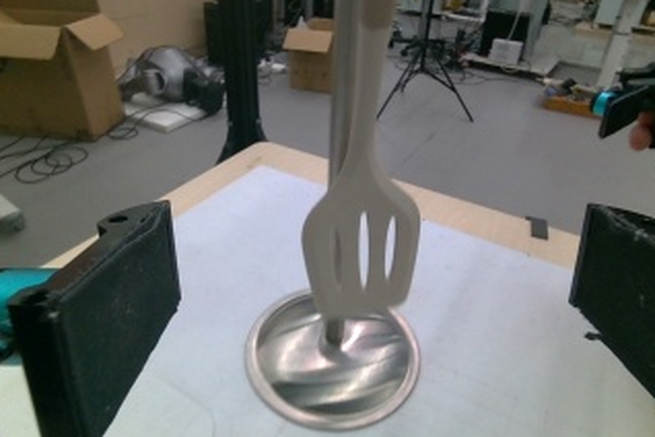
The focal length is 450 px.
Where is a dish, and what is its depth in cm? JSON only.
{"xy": [332, 365], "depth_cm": 36.5}
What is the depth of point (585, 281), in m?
0.095
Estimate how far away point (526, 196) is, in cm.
185.7
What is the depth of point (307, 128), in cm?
236.5
